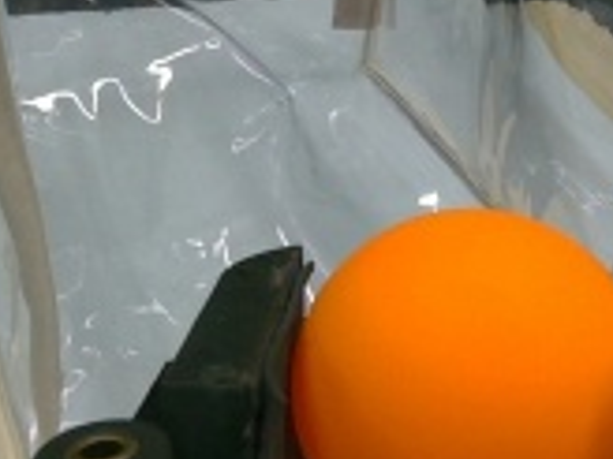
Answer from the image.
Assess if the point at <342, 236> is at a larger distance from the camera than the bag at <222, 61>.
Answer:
no
